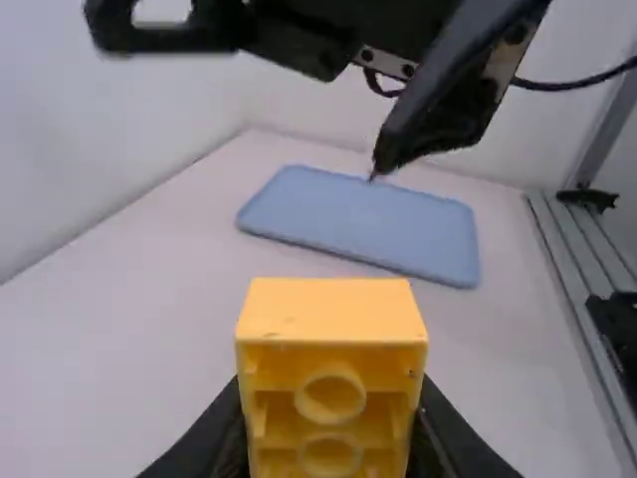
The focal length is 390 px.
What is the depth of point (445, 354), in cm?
44.8
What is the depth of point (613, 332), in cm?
44.8
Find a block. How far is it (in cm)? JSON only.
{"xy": [332, 349], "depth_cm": 6.4}
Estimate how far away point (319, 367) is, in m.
0.065
